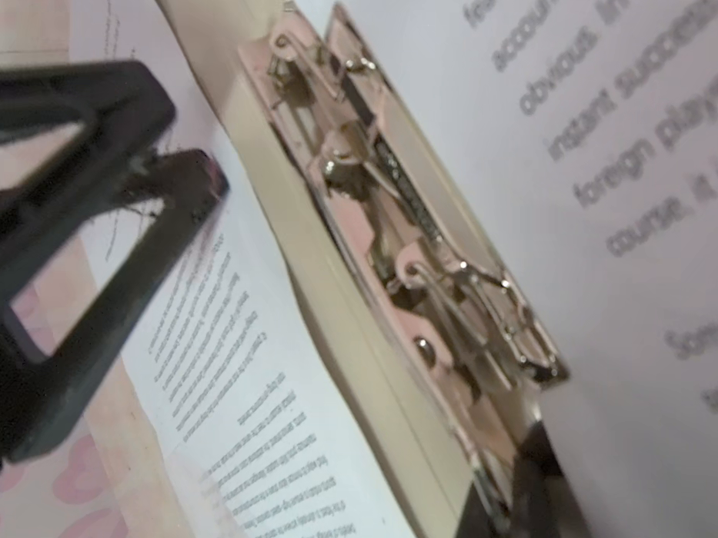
<question>How far off is the point at <123, 277> from whoever took this picture? Roughly is fine. Reply in plain English.</question>
<answer>6in.</answer>
<question>Estimate depth: the metal clip at <409, 236>. Roughly is fine. Reply in plain English.</question>
<answer>Somewhere near 4in.</answer>
<question>At what distance from the camera does the point at <468, 418> appear? Roughly is fine. Reply in plain English.</question>
<answer>Its depth is about 3in.</answer>
<question>The point at <631, 253> is it farther from camera than the point at <422, 303>? Return a boolean.</question>
<answer>False</answer>
<question>Range to the point at <485, 475>? Roughly is fine. Reply in plain English.</question>
<answer>Estimated at 3in.</answer>
<question>Estimate the camera's range to the point at <242, 351>. Roughly is fine. Reply in plain English.</question>
<answer>7in.</answer>
